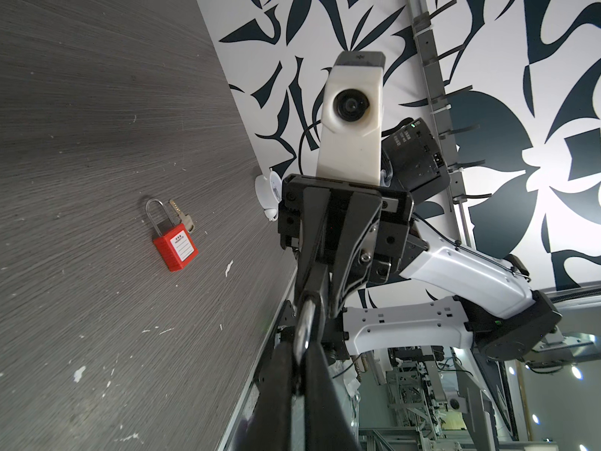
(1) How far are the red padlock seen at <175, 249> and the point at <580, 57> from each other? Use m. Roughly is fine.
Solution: The Euclidean distance from the red padlock seen at <175, 249> to the point at <580, 57> measures 0.82 meters.
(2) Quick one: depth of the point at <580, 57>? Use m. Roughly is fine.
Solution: Along the camera's viewing axis, the point at <580, 57> is 0.50 meters out.
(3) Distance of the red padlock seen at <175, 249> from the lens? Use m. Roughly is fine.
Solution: In camera coordinates, the red padlock seen at <175, 249> has a depth of 0.31 meters.
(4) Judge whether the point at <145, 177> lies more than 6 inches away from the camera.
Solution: Yep.
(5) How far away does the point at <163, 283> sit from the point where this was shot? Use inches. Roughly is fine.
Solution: Along the camera's viewing axis, the point at <163, 283> is 12 inches out.
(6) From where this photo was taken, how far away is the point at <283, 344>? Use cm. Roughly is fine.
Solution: The camera sees the point at <283, 344> at a depth of 9 centimeters.
